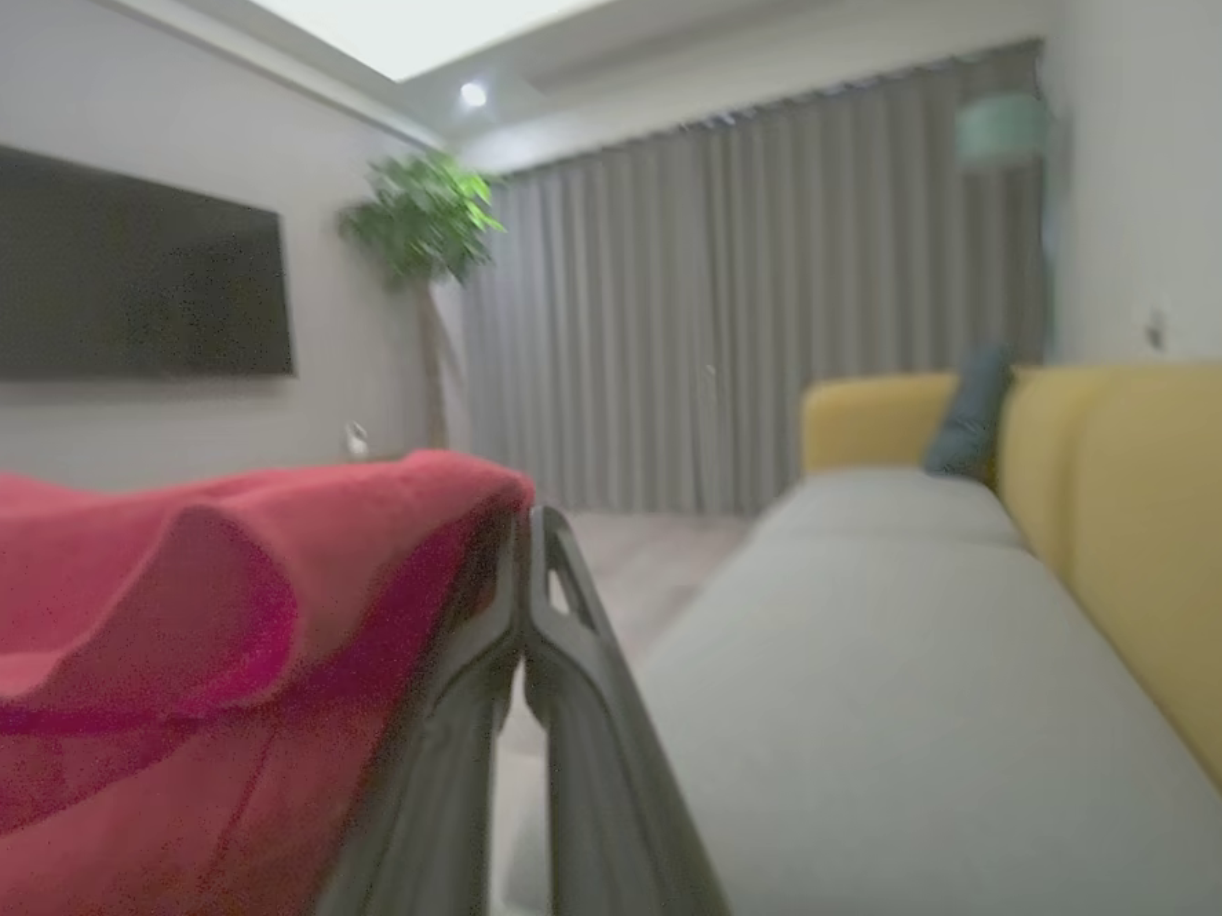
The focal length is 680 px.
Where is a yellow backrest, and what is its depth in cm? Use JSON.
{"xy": [1217, 543], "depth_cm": 63.3}
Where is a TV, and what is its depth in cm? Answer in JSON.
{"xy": [115, 269], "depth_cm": 241.4}
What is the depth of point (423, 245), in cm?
353.5
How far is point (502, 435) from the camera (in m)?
4.268
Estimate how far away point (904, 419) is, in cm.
238.1
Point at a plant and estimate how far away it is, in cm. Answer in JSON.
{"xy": [425, 219], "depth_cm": 348.3}
